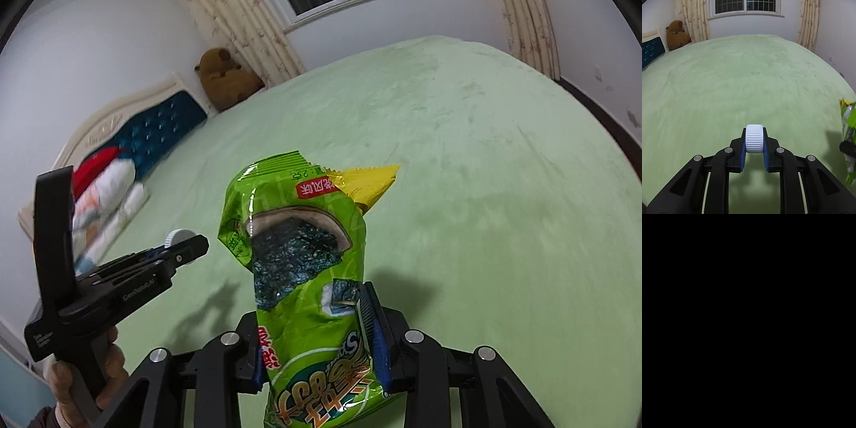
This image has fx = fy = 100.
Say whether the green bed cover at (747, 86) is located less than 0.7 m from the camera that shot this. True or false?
true
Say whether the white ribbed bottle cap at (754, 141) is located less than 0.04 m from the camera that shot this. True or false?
false
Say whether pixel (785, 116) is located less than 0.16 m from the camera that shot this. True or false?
false
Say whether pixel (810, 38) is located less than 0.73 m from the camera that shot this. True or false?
false
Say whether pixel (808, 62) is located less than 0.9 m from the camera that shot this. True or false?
true
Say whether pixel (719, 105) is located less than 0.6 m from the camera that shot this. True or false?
true
